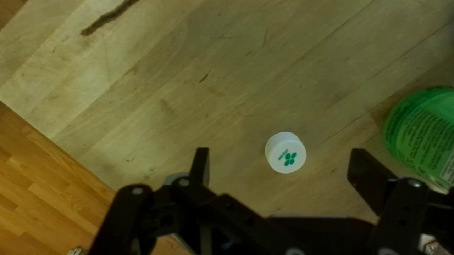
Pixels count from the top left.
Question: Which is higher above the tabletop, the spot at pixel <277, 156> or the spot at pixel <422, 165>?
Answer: The spot at pixel <422, 165>

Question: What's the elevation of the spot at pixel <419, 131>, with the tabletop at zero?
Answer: 3.7 cm

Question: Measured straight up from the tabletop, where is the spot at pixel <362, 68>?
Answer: 0.0 cm

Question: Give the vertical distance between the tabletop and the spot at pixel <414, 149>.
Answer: 3.8 cm

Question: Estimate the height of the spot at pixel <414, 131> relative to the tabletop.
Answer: 3.3 cm

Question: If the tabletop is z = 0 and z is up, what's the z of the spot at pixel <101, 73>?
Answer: 0.0 cm

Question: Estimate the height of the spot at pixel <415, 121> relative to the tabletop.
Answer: 3.0 cm

